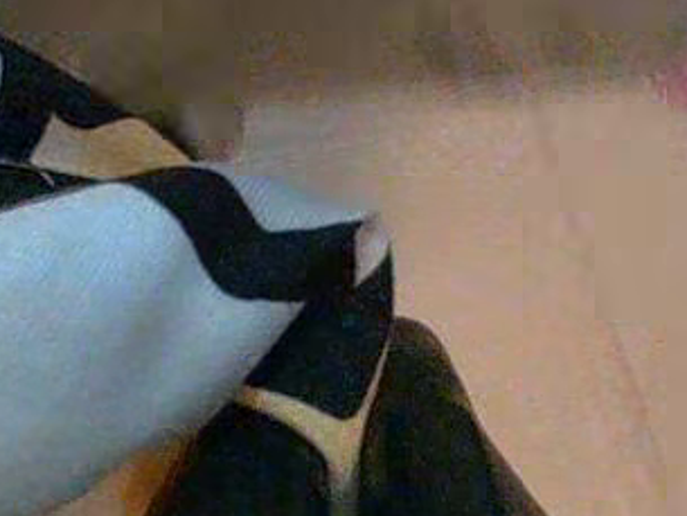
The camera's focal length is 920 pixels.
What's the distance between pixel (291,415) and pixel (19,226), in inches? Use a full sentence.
Taking depth into account, pixel (291,415) and pixel (19,226) are 1.0 in apart.
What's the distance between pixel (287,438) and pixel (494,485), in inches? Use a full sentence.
Taking depth into account, pixel (287,438) and pixel (494,485) are 0.6 in apart.
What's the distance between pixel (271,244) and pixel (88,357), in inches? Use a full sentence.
Taking depth into account, pixel (271,244) and pixel (88,357) are 0.8 in apart.
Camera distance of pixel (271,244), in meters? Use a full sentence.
In this image, the depth of pixel (271,244) is roughly 0.077 m.
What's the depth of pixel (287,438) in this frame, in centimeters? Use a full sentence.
In camera coordinates, pixel (287,438) has a depth of 7.0 cm.
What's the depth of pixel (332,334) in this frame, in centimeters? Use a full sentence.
Seen from the camera, pixel (332,334) lies at a depth of 7.8 cm.
